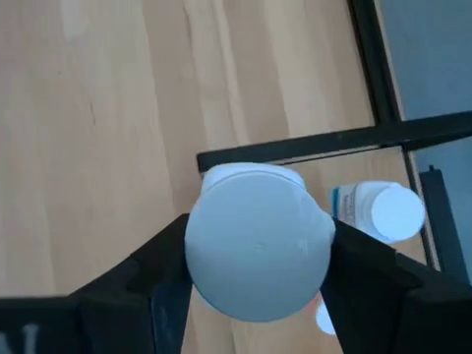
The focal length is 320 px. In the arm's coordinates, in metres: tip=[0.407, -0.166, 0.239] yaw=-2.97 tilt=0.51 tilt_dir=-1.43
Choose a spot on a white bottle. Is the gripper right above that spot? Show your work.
White bottle: pixel (258, 253)
Where the gripper would land: (250, 228)
Error right in the image: about -0.001 m
Error up in the image: about -0.006 m
Image right, in the arm's axes = (cos(yaw), sin(yaw)) = (cos(-2.97), sin(-2.97)) = (-0.985, -0.171)
Image up, in the arm's axes = (-sin(yaw), cos(yaw)) = (0.171, -0.985)
Move = error right * image right + error up * image up = -0.001 * (-0.985, -0.171) + (-0.006) * (0.171, -0.985) = (0.000, 0.006) m
Goal = tip + move = (0.407, -0.166) + (0.000, 0.006) = (0.407, -0.160) m
Distance to move = sqrt(0.000^2 + 0.006^2) = 0.006 m
Lined up (within 0.02 m)? 0.006 < 0.02, so yes
